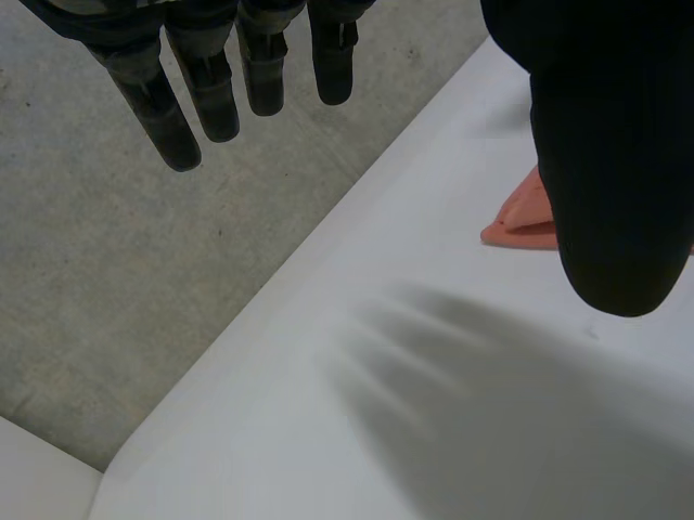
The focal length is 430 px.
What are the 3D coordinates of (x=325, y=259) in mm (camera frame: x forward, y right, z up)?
(524, -27, 5)

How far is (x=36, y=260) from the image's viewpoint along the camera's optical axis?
544mm

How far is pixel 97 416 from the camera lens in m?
0.587

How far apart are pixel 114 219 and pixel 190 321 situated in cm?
17.4

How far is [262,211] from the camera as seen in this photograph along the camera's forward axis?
63.6 centimetres

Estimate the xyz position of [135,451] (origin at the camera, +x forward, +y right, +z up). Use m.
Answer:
(0.533, -0.269, -0.238)

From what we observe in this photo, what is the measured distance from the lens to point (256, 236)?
63.6cm

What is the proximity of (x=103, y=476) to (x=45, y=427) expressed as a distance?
0.102 meters

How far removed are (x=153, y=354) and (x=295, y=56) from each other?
0.481m

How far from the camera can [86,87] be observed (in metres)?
0.541

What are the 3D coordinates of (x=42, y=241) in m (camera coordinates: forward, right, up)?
(0.544, -0.394, 0.029)

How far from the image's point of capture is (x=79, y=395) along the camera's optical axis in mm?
578

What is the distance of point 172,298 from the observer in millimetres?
605

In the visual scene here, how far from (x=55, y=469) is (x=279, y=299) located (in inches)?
13.58

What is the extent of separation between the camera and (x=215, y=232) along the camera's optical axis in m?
0.615

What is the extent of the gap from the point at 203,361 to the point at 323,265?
227 millimetres

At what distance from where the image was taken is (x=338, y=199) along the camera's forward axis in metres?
0.670

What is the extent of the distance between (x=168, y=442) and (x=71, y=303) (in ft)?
0.803
